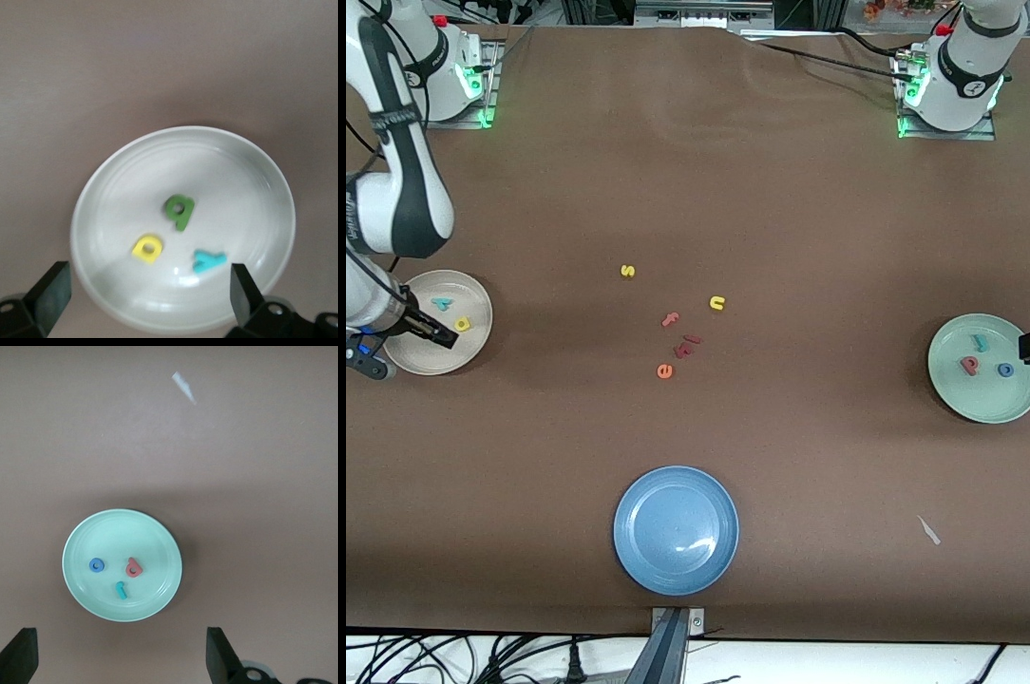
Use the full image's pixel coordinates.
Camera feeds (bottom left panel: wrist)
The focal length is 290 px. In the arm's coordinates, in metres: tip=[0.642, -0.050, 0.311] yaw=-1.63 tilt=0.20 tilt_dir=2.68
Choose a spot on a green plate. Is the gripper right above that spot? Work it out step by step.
Green plate: pixel (153, 537)
Going straight down, the gripper lands at: (149, 515)
Error right in the image ≈ 0.007 m
Error up in the image ≈ -0.042 m
Image right, in the arm's axes = (cos(yaw), sin(yaw)) = (cos(-1.63), sin(-1.63)) = (-0.059, -0.998)
Image up, in the arm's axes = (-sin(yaw), cos(yaw)) = (0.998, -0.059)
Move = error right × image right + error up × image up = 0.007 × (-0.059, -0.998) + (-0.042) × (0.998, -0.059) = (-0.042, -0.005) m
New position = tip + move = (0.642, -0.050) + (-0.042, -0.005) = (0.600, -0.055) m
Distance to move = √((-0.042)² + (-0.005)²) = 0.042 m
Lined up (within 0.02 m)? 0.042 ≥ 0.02, so no
